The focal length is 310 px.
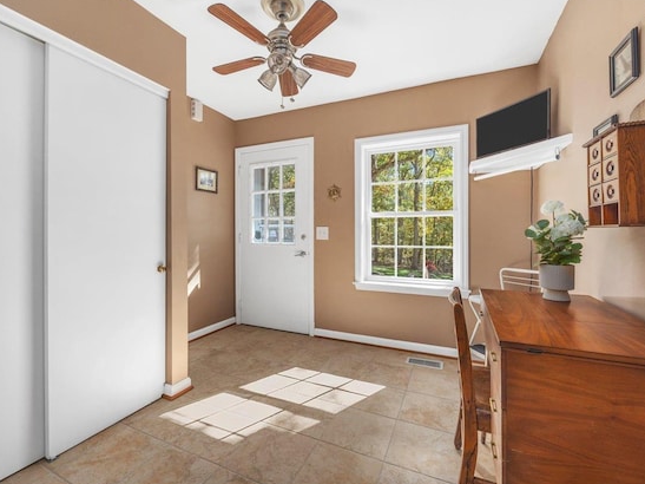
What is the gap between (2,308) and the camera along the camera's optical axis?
4.89 feet

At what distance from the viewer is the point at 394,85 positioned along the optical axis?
3090mm

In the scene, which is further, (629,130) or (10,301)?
(10,301)

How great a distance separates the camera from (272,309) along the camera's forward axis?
3830mm

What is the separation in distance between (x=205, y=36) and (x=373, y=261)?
8.31 ft

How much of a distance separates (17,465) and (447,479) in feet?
7.03

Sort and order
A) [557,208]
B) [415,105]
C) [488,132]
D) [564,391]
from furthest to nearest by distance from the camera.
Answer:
[415,105] > [488,132] > [557,208] > [564,391]

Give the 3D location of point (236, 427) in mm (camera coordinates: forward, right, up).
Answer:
(1923, -536, -1157)

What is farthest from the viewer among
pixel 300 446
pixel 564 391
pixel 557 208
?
pixel 300 446

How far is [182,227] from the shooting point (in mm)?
2345

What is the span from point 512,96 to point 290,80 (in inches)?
79.2

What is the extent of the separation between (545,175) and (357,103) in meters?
1.92

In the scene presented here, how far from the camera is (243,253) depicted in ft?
13.1

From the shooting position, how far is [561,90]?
210 centimetres

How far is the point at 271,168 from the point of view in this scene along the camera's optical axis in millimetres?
3855

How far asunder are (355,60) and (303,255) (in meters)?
2.04

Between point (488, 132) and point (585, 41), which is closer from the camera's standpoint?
point (585, 41)

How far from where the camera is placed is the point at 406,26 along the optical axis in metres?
2.24

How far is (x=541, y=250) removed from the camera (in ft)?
4.82

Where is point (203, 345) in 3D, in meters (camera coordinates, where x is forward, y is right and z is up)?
(3.29, -1.27, -1.10)

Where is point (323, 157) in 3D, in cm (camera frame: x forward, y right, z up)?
(352, 1, 96)

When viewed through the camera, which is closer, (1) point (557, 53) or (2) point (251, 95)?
(1) point (557, 53)

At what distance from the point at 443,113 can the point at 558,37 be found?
98 cm
